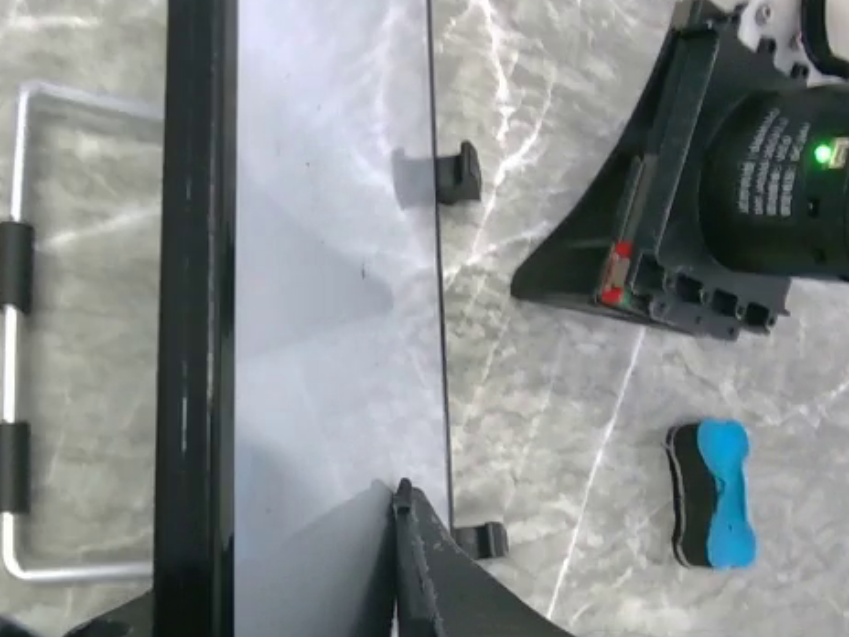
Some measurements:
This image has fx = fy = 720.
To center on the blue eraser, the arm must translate right.
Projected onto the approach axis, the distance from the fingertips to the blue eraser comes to 9.3 cm.
